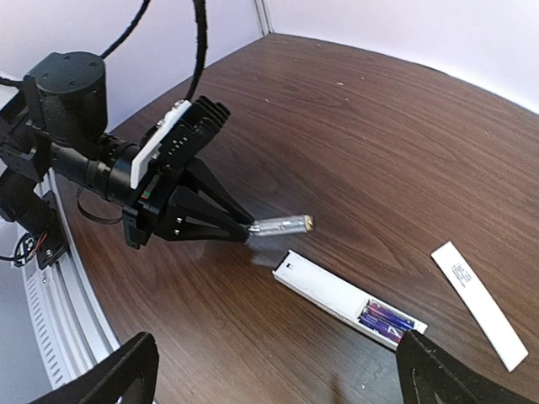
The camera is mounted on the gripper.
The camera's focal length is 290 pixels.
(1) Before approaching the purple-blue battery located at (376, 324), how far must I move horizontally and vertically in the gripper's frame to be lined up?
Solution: Right by 8.6 cm / down by 9.7 cm
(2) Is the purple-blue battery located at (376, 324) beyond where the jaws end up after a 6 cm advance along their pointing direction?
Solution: Yes
